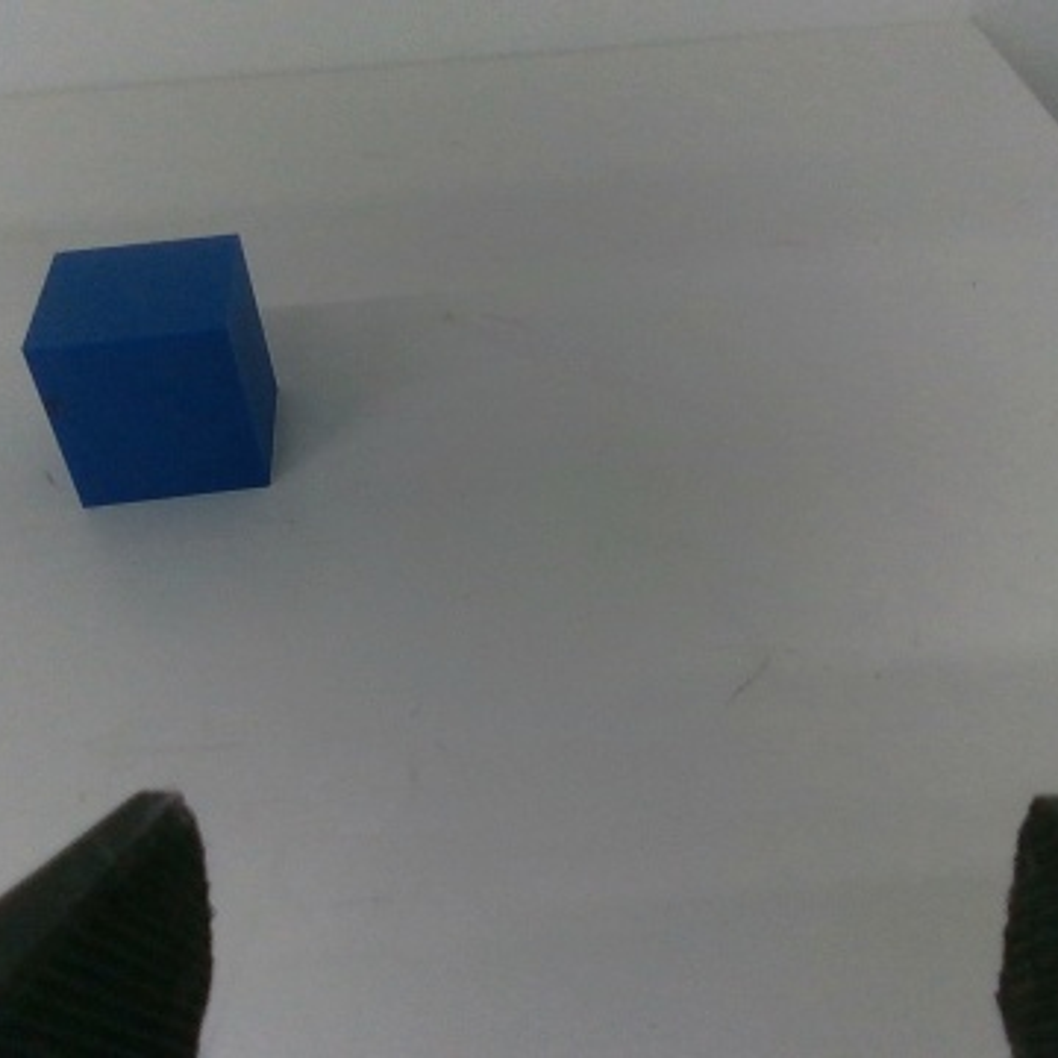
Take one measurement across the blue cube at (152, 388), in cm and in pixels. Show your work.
Actual size ≈ 7.0 cm
Opposite edges: (135, 246), (165, 497)
Size in pixels = √((165 − 135)² + (497 − 246)²) = 253 px
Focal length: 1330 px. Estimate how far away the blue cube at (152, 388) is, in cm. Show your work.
Distance from the camera = focal length × actual size / size in pixels = 1330 × 7.0 / 253 = 36.8 cm
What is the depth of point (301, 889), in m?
0.270
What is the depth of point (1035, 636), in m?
0.311
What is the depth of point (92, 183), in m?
0.525
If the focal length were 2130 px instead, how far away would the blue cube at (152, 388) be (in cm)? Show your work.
Distance from the camera = focal length × actual size / size in pixels = 2130 × 7.0 / 253 = 58.9 cm
